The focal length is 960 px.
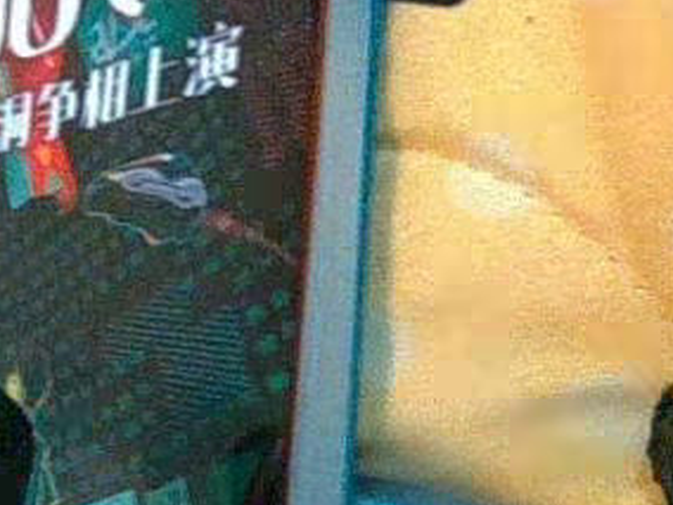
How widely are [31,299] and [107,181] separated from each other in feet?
0.071

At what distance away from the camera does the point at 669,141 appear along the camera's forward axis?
0.320 feet

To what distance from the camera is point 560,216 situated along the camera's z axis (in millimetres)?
105

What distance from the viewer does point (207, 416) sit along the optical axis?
11.1 centimetres

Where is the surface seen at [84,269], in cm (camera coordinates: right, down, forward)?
(-3.4, 0.2, 12.6)

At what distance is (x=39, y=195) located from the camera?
0.440ft

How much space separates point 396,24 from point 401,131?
12 mm

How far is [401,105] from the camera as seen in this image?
0.374 feet

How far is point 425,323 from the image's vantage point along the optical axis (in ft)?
0.358

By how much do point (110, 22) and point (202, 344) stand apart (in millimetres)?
47

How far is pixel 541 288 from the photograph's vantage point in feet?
0.345

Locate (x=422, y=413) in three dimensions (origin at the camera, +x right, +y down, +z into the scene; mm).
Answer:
(10, 18, 108)

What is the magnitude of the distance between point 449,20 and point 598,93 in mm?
20

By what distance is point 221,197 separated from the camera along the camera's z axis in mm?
114

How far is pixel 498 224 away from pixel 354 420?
0.090 ft

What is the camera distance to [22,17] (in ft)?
0.467

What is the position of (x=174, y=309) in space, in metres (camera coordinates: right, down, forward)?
(-0.020, 0.007, 0.116)

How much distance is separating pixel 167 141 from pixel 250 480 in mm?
43
